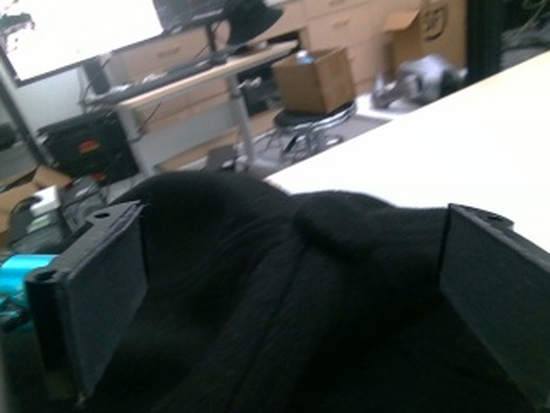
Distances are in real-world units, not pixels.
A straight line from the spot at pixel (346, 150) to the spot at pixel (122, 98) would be 1.13 m long.
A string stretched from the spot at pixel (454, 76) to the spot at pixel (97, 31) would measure 1.91 m.
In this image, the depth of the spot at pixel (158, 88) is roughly 1.34 m.
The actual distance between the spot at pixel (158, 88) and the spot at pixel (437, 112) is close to 1.14 m.
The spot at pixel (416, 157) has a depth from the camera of 0.34 m.
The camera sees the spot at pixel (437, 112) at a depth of 0.43 m.
